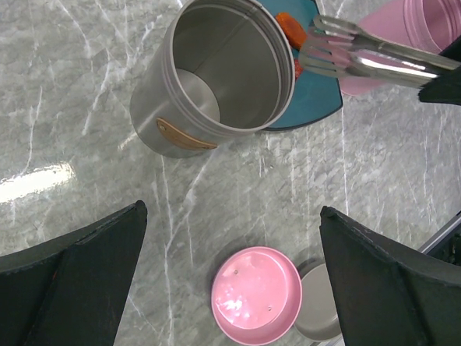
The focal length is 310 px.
The off-center distance of the grey round can at (x=163, y=111) from the gripper centerline is 5.8 cm left.
The lateral move that lines the hand up with the pink lid at (x=257, y=296) is 2.2 cm right.
The gap from the gripper tips to the grey lid at (x=320, y=302) is around 34.3 cm.
